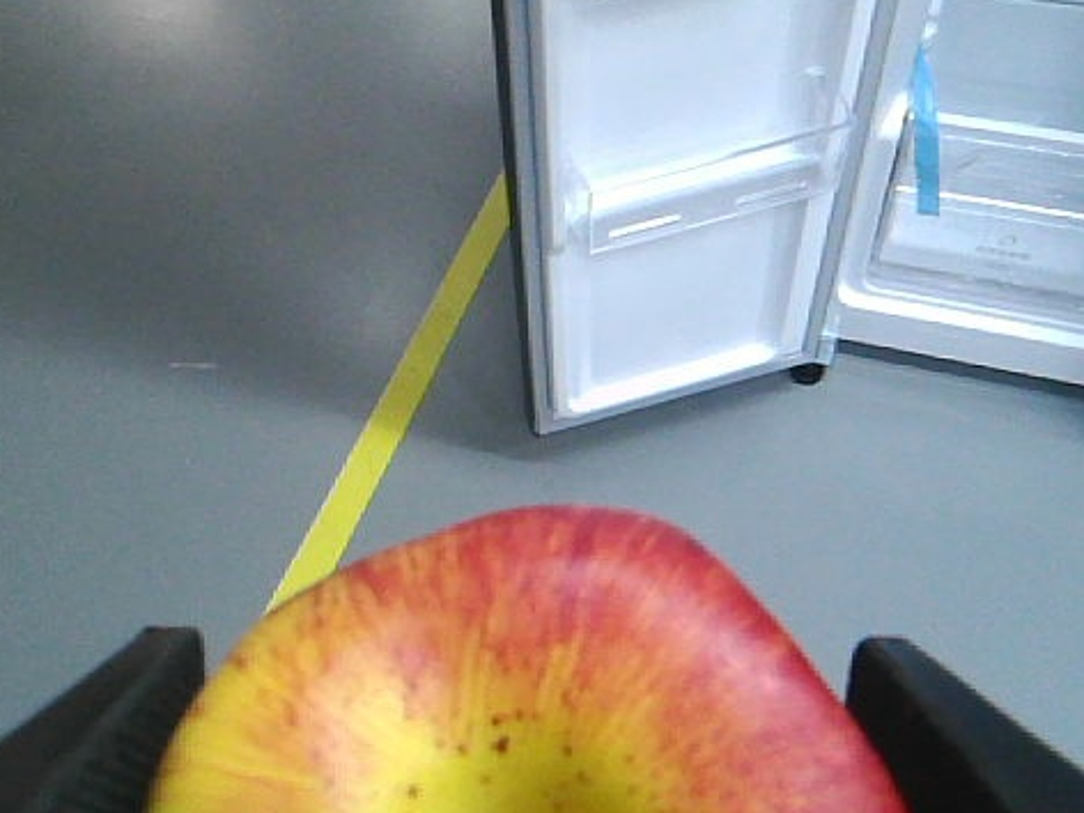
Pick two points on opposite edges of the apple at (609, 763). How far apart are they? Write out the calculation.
Real size ≈ 6.1 cm
Endpoints: (164, 763), (880, 763)
Size in the image = 880 - 164 = 716 px
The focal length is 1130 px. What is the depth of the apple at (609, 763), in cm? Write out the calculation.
Distance = focal length × real size / size in the image = 1130 × 6.1 / 716 = 9.6 cm
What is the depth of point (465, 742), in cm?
9.8
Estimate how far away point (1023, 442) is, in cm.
142.7
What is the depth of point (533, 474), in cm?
144.3
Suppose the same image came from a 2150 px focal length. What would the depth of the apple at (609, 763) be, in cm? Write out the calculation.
Distance = focal length × real size / size in the image = 2150 × 6.1 / 716 = 18.3 cm
